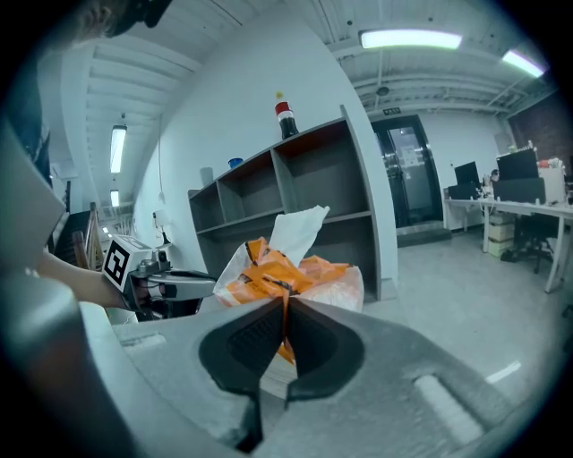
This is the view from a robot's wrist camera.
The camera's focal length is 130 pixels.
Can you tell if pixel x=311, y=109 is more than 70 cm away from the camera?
no
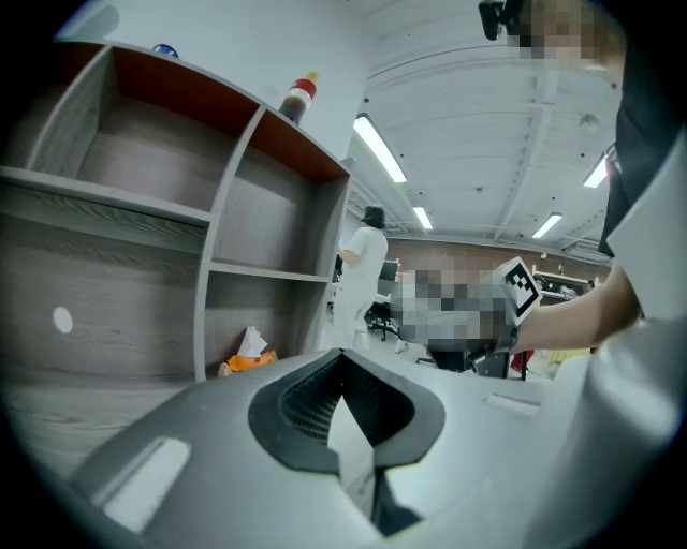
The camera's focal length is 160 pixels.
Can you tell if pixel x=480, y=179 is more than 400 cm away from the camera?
no
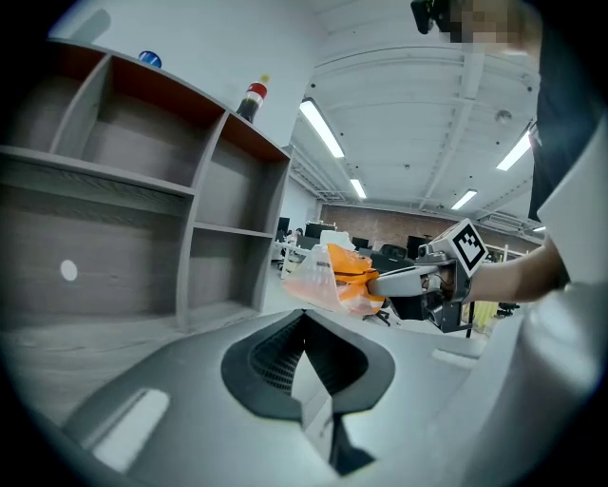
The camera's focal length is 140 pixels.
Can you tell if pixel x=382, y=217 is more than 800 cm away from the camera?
no
